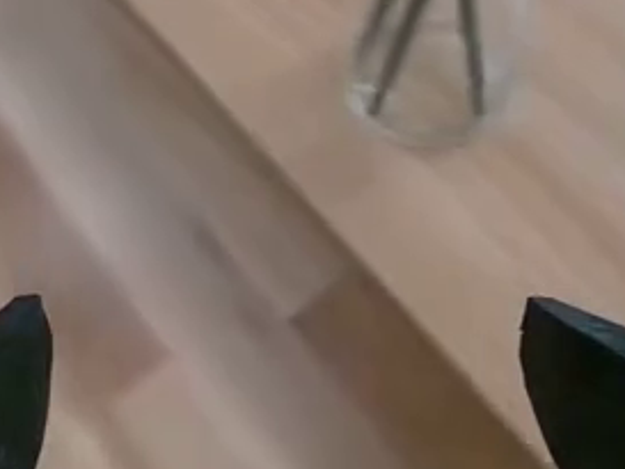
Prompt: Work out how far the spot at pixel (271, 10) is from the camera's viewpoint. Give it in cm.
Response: 29.3 centimeters.

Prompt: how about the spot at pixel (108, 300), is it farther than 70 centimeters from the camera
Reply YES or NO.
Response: NO.

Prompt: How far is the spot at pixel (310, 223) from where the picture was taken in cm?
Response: 30.7 centimeters.

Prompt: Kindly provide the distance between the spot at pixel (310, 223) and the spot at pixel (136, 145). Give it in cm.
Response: 8.8 centimeters.

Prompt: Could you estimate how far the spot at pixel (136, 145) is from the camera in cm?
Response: 32.7 centimeters.

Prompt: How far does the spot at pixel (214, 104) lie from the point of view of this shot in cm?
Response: 28.1 centimeters.

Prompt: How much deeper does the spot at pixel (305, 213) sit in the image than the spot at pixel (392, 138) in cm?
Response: 4.0 centimeters.

